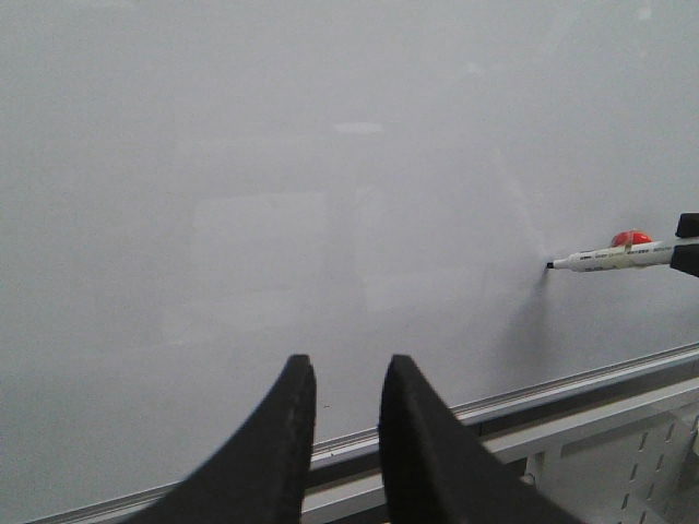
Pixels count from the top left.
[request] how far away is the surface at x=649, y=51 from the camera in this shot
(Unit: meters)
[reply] 0.373
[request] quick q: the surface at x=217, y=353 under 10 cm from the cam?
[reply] No
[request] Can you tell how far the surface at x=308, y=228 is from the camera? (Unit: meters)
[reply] 0.312
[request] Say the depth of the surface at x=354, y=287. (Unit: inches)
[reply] 13.5
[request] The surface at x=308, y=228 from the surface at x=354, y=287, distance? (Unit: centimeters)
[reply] 5.5
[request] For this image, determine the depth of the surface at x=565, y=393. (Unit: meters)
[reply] 0.466
